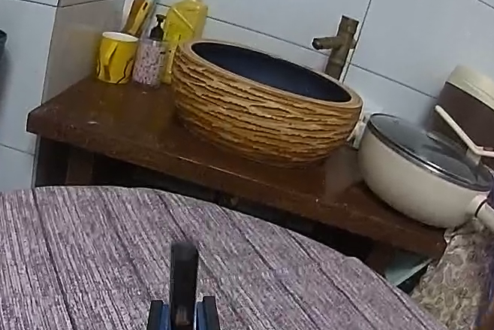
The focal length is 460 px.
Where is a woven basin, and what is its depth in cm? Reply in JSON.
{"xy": [266, 116], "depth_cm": 73.5}
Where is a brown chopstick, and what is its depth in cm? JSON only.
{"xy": [492, 313], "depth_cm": 15.4}
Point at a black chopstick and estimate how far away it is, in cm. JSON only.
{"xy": [181, 290], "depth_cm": 11.5}
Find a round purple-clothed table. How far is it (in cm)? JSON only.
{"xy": [45, 290], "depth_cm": 41.1}
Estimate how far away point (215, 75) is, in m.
0.745
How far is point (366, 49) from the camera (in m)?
1.042
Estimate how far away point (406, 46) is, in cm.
101.9
